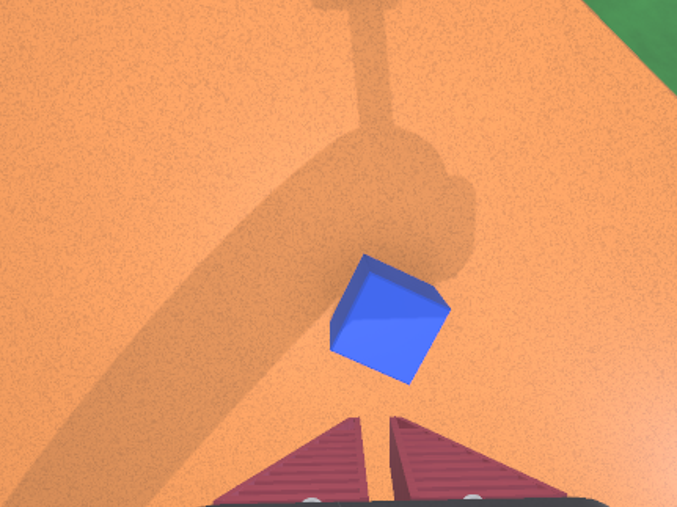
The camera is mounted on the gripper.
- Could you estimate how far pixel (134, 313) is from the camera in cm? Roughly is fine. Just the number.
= 31
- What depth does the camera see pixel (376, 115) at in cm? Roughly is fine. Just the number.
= 29
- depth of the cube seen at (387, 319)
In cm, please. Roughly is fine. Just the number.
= 27
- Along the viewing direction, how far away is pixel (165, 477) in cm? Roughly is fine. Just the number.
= 34
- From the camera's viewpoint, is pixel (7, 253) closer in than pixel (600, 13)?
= Yes
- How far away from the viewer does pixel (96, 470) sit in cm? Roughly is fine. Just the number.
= 34
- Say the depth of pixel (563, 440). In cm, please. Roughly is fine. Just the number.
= 34
